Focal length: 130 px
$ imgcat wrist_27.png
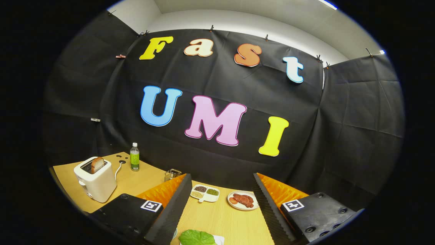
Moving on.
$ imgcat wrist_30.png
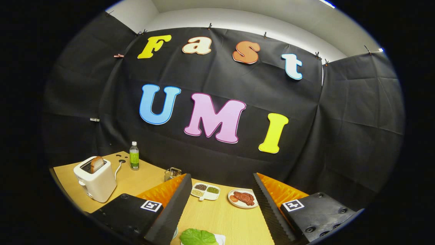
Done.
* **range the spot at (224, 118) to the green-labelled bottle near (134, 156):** 634mm.
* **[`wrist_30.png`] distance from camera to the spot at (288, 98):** 768mm.
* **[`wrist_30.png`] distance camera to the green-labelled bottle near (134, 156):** 623mm.
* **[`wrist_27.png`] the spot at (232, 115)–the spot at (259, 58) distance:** 546mm.
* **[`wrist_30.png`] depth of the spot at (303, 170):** 706mm.
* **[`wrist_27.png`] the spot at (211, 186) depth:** 696mm.
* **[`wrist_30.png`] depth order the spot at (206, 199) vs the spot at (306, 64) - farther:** The spot at (306, 64).
